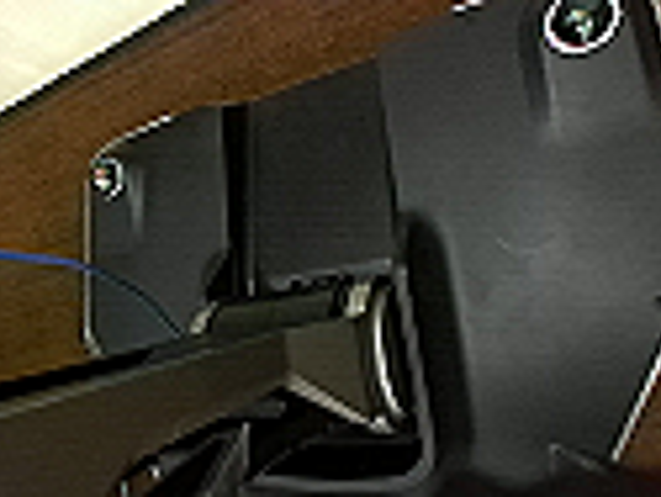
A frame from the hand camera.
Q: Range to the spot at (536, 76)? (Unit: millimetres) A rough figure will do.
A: around 407 millimeters
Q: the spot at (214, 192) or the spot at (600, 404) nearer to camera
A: the spot at (600, 404)
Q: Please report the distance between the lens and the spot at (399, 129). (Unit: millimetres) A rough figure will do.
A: around 448 millimeters
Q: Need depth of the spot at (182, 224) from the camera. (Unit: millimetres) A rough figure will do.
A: around 558 millimeters
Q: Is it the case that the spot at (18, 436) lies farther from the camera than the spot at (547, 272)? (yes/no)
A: no
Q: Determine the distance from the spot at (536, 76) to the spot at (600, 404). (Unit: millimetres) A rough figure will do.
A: around 270 millimeters
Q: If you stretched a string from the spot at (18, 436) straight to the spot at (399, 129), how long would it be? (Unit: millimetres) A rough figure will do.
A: around 383 millimeters
